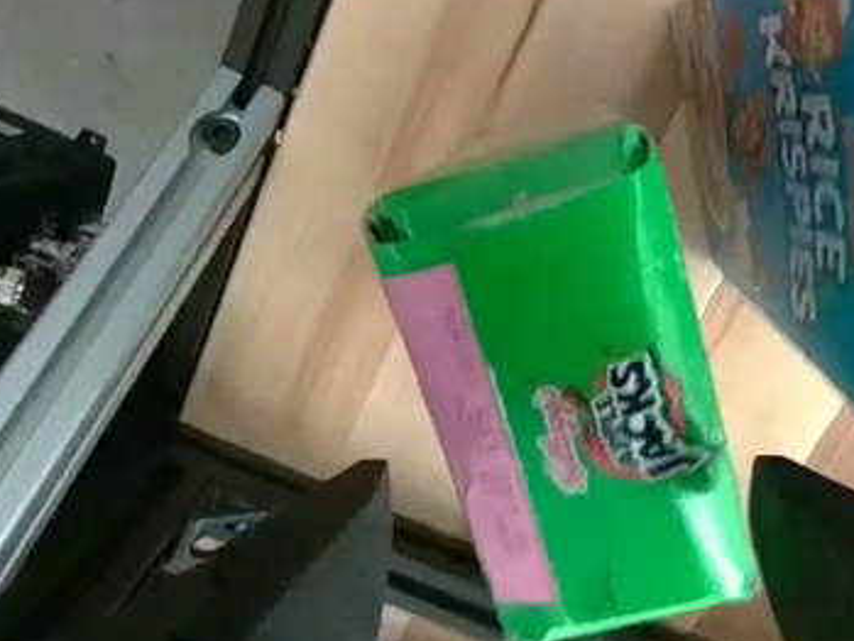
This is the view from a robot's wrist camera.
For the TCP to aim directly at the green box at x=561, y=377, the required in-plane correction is 3 mm left and 14 mm up.
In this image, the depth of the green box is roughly 110 mm.
